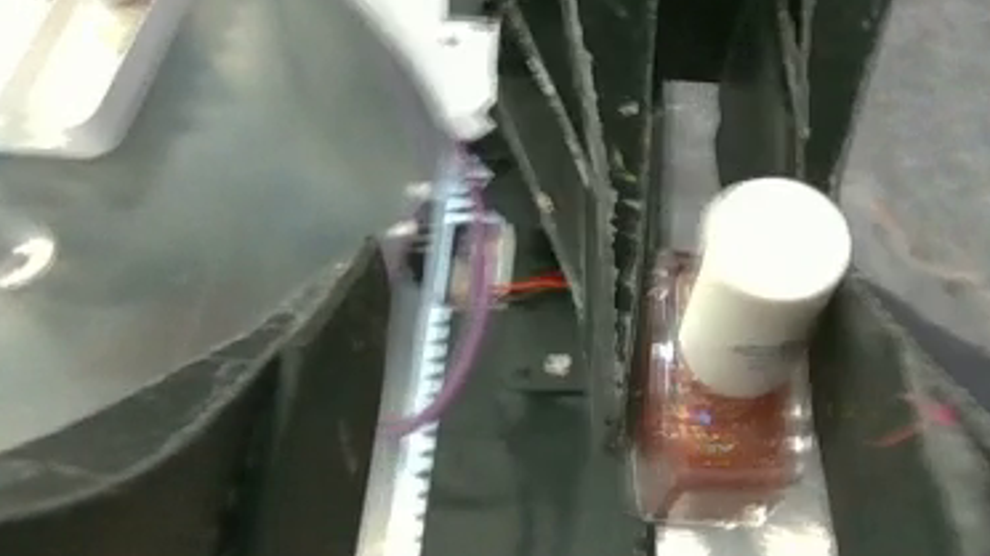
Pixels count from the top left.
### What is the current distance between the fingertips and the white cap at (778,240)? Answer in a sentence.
The distance from the fingertips to the white cap at (778,240) is 4.0 cm.

